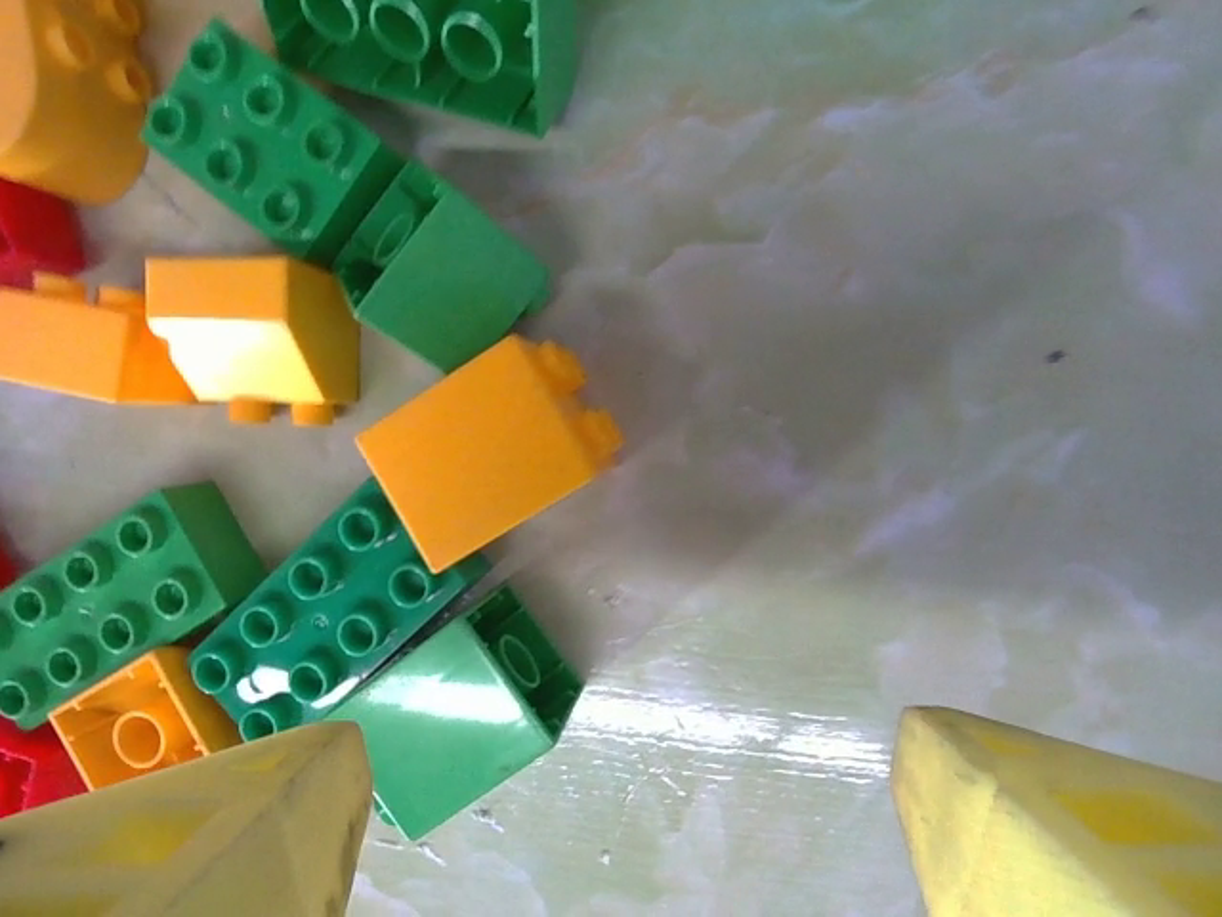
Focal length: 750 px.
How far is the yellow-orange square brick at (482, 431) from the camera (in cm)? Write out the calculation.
Actual size ~ 3.2 cm
Edges: (448, 375), (534, 515)
Size in pixels = sqrt((534 - 448)**2 + (515 - 375)**2) = 164 px
Distance = focal length * actual size / size in pixels = 750 * 3.2 / 164 = 14.6 cm
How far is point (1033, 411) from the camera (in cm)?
15.9
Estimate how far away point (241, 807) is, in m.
0.069
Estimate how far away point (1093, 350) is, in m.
0.157
